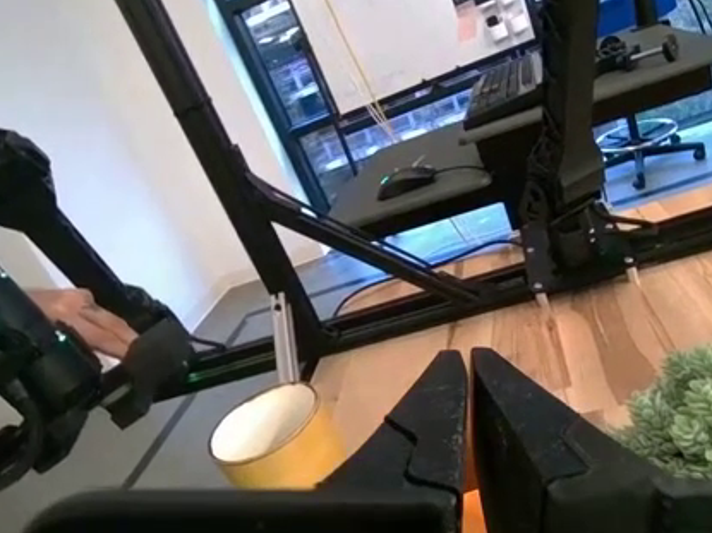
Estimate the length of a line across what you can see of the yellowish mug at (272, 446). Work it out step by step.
True size ≈ 8.4 cm
Edge pixels: (226, 474), (328, 415)
Size in the image = √((328 - 226)² + (474 - 415)²) = 118 px
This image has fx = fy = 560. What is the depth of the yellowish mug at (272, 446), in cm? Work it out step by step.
Depth = focal length × true size / size in the image = 560 × 8.4 / 118 = 39.9 cm
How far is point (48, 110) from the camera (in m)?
2.757
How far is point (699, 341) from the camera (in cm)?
50.6
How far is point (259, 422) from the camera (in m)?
0.454
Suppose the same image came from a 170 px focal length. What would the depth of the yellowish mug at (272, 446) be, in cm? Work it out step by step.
Depth = focal length × true size / size in the image = 170 × 8.4 / 118 = 12.1 cm
